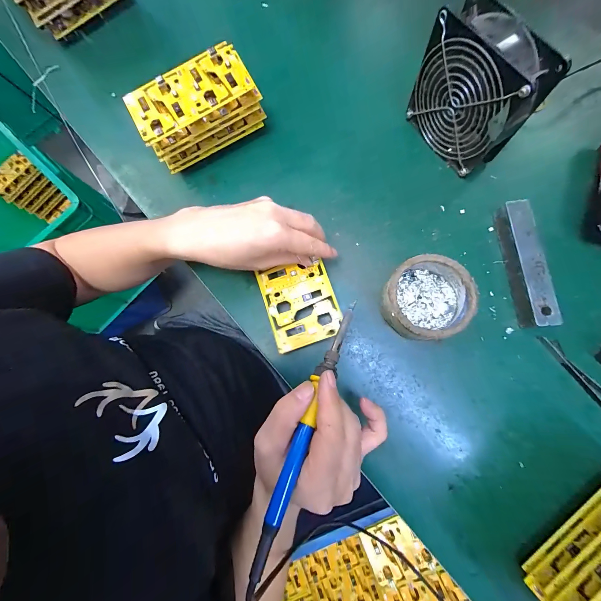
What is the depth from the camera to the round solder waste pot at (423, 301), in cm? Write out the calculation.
Edges: (382, 297), (478, 297)
Actual size across the view ≈ 10.3 cm
Size in pixels = 478 − 382 = 96 px
Focal length ≈ 270 px
Distance from the camera = focal length × actual size / size in pixels = 270 × 10.3 / 96 = 29.0 cm
